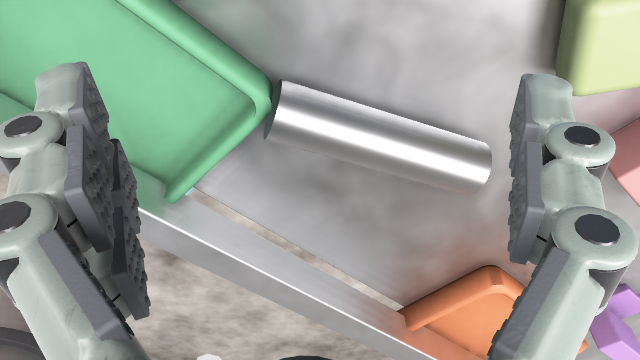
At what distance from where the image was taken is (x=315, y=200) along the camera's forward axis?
33.9 cm

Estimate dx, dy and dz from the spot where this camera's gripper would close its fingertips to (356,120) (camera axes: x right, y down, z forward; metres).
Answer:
(0.022, -0.012, 0.116)

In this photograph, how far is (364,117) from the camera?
0.864ft

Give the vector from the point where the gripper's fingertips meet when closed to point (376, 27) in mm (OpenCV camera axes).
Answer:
(31, -60, 107)

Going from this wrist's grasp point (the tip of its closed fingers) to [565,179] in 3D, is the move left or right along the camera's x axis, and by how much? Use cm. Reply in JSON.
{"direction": "right", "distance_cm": 5.5}

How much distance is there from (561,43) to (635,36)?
3.3 centimetres

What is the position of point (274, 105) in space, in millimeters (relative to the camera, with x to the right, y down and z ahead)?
(-25, -40, 261)

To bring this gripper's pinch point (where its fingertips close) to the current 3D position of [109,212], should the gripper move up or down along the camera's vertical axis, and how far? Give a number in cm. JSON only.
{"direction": "down", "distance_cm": 2.7}

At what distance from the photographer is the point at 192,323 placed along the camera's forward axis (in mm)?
2043

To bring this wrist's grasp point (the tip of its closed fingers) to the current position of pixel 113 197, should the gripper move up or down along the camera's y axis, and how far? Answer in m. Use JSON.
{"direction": "down", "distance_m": 0.024}

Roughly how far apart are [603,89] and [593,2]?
4.9 cm

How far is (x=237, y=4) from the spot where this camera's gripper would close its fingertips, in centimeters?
12.4

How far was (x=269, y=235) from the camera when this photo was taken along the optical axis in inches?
65.38

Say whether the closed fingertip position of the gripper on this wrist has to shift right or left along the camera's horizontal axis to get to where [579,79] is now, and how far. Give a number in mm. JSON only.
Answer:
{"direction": "right", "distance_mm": 133}

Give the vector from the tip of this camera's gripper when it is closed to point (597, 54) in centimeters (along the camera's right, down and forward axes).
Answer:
(13.6, -4.1, 8.9)

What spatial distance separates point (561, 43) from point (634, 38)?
3.2cm

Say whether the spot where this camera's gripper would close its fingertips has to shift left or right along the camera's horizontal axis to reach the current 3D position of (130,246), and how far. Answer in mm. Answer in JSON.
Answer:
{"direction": "left", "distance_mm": 44}

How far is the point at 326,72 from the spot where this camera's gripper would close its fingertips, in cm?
13.1

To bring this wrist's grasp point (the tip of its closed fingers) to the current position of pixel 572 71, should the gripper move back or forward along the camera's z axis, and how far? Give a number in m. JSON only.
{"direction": "forward", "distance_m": 0.100}

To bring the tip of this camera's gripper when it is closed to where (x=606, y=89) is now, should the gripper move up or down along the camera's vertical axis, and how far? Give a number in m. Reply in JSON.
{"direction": "up", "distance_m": 0.027}
